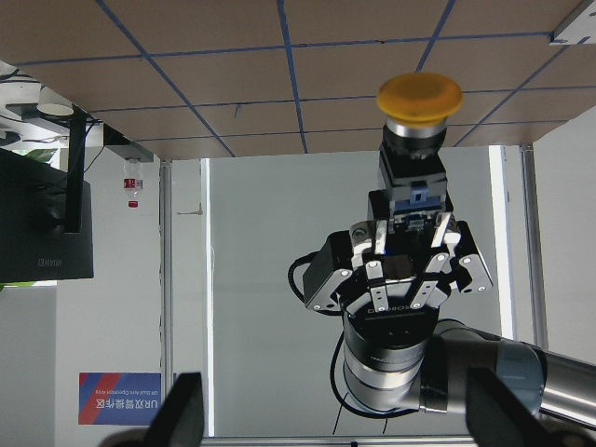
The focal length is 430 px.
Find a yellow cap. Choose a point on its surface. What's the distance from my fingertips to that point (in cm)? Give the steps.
Where the fingertips would meet: pixel (332, 382), depth ≈ 16.0 cm
Yellow cap: pixel (416, 100), depth ≈ 21.0 cm
Forward = object depth − fingertip depth = 21.0 − 16.0 = 5.0 cm
Right of the fingertips ≈ 4.4 cm
Down from the fingertips ≈ -11.9 cm
Distance = √(forward² + right² + down²) = √(5.0² + 4.4² + (-11.9)²) = 13.6 cm
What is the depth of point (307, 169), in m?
2.630
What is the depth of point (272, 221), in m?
2.626
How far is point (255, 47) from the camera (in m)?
0.716
